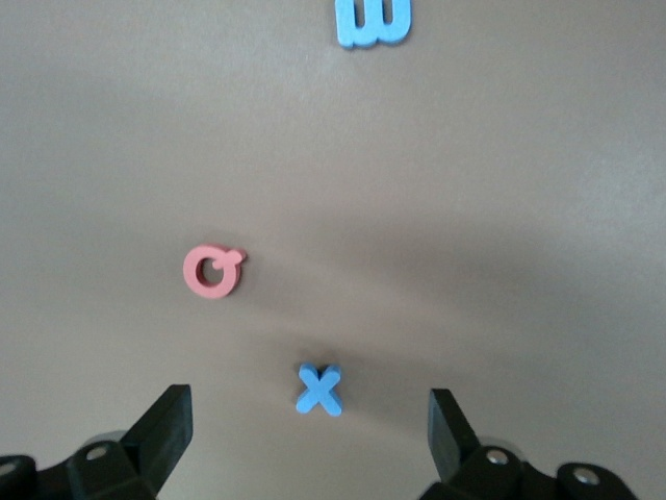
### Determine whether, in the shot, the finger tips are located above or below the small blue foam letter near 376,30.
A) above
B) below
B) below

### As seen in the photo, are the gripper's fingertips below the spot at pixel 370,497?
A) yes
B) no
B) no

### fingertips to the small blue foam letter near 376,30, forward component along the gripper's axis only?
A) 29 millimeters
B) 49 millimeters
B) 49 millimeters

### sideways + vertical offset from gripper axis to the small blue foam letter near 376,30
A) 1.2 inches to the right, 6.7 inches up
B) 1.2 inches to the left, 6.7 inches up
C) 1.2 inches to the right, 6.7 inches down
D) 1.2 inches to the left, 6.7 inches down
A) 1.2 inches to the right, 6.7 inches up

